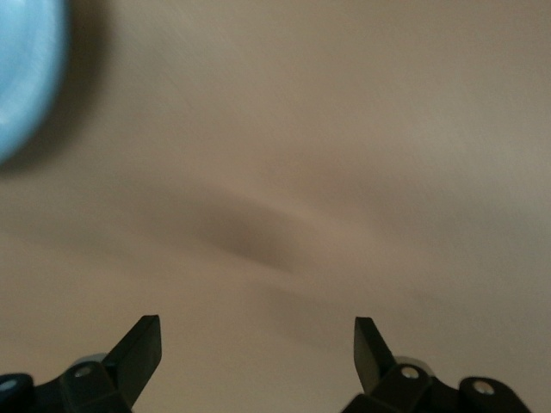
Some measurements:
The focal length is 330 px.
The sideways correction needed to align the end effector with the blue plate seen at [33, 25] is 114 millimeters to the left.
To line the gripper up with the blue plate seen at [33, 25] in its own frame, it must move 155 millimeters up.
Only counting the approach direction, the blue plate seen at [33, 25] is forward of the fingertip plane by 18 millimeters.
